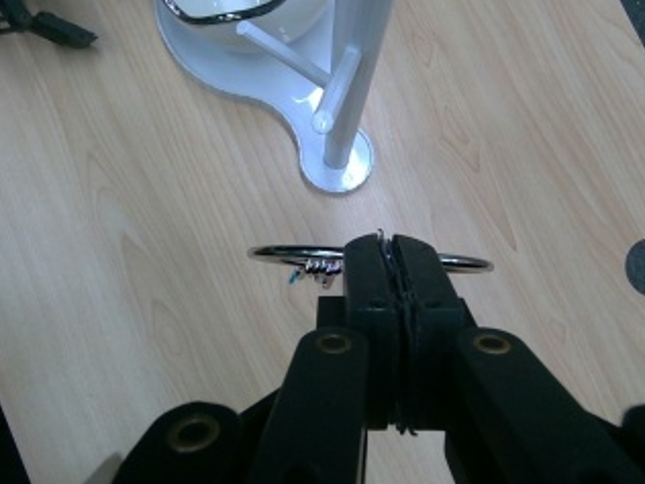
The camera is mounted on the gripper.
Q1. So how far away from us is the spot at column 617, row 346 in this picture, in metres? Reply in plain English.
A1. About 0.350 m from the camera.

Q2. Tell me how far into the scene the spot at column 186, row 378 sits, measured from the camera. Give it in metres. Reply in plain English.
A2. 0.339 m from the camera.

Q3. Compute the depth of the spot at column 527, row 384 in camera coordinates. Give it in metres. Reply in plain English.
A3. Looks like 0.060 m.

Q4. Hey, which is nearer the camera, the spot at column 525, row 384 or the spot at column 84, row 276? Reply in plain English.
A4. The spot at column 525, row 384 is in front.

